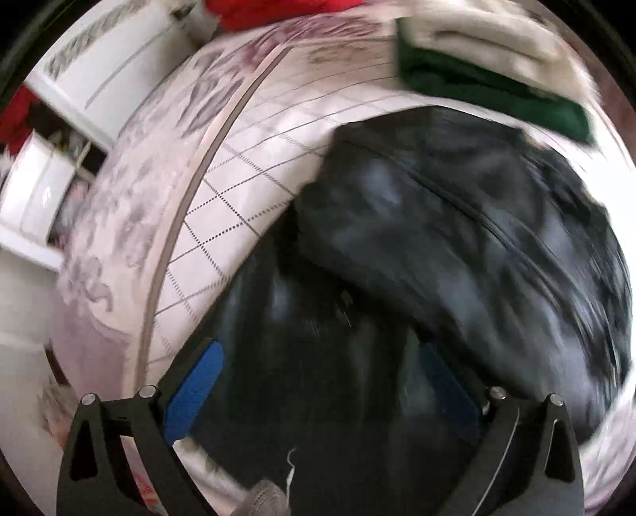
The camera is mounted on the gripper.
Measure how much further back pixel 298,66 is relative to pixel 309,286. Use millimetres. A rough figure will do. Digits only. Answer: 146
Pixel 309,286 to pixel 469,98, how far? Use millimetres. A rough figure will do. Digits only. Answer: 342
Find the distance between pixel 341,368 and pixel 264,132. Use millimetres. A rough figure will do. Digits only. Answer: 309
please estimate depth for pixel 264,132
Use millimetres. A rough figure will do. Digits only. Answer: 296
Give me the difference in range between pixel 165,91 and pixel 469,98, the first being farther. Use millimetres. A rough figure will do. Digits only. Answer: 307
